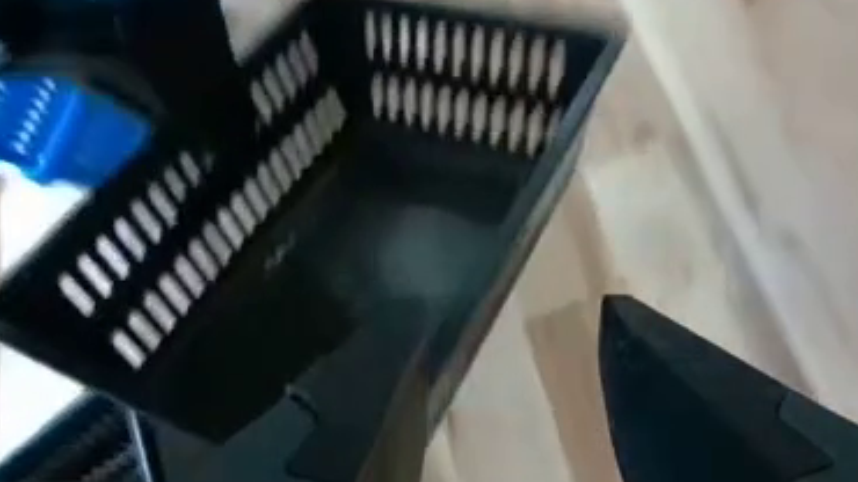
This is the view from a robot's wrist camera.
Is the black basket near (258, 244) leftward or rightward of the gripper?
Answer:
Left
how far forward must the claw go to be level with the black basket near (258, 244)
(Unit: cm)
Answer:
9.7 centimeters
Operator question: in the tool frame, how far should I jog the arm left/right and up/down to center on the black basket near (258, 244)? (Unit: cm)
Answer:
6.5 centimeters to the left; 2.7 centimeters down
